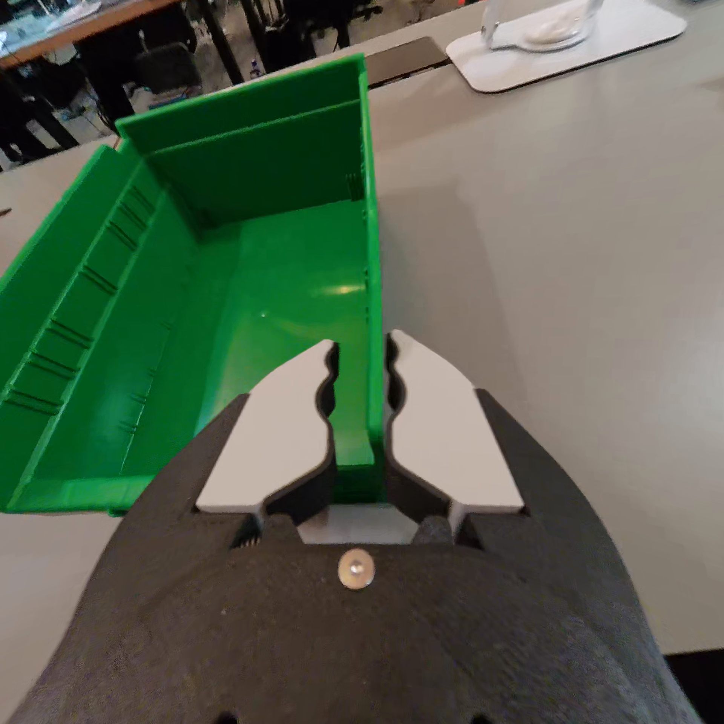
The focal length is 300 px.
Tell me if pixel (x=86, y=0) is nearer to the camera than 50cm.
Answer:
No.
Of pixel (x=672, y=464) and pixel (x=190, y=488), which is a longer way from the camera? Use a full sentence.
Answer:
Between pixel (x=672, y=464) and pixel (x=190, y=488), the one lying at greater depth is pixel (x=672, y=464).
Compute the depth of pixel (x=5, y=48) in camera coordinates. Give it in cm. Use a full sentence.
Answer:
In this image, the depth of pixel (x=5, y=48) is roughly 118.4cm.
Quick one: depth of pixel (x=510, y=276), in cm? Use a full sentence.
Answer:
In this image, the depth of pixel (x=510, y=276) is roughly 22.7cm.
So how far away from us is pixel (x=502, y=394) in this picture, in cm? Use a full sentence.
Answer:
Pixel (x=502, y=394) appears at a camera distance of 18.8cm.
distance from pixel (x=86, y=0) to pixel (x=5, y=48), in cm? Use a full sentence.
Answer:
Going straight from pixel (x=86, y=0) to pixel (x=5, y=48) covers 38.7cm.
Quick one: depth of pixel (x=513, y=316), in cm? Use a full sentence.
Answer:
Judging by eye, pixel (x=513, y=316) is 21.1cm from the camera.
